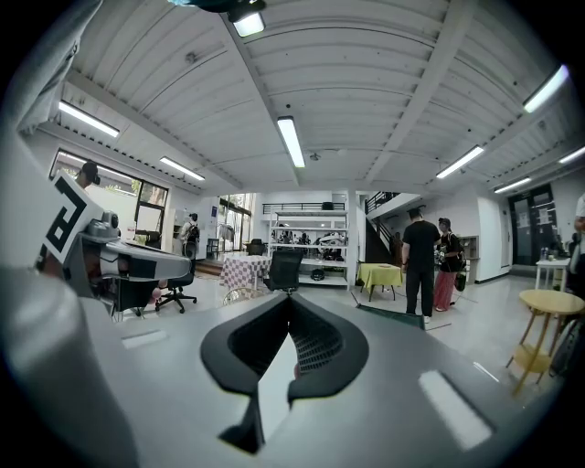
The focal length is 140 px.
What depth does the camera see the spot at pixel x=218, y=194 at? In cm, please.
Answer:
455 centimeters
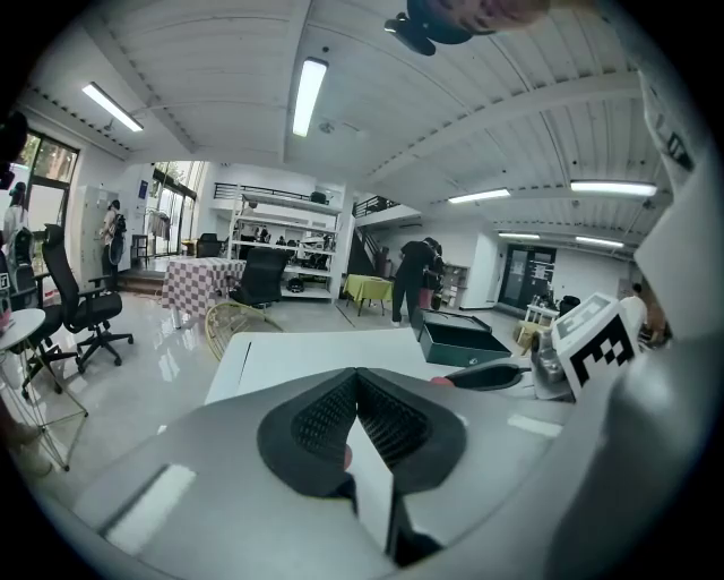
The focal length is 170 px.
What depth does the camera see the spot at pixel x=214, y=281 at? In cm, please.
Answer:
139 centimeters
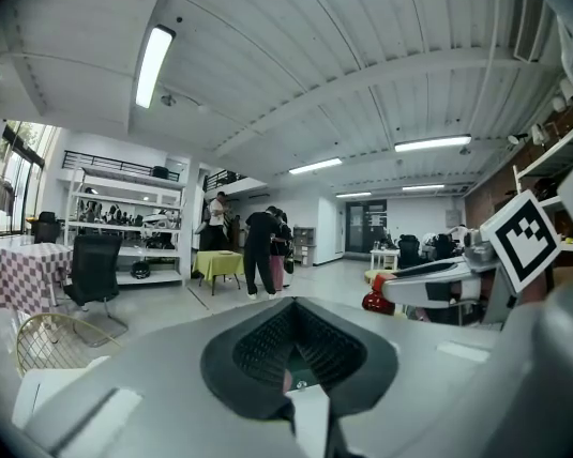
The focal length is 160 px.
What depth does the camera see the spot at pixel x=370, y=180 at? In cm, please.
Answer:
472 centimeters
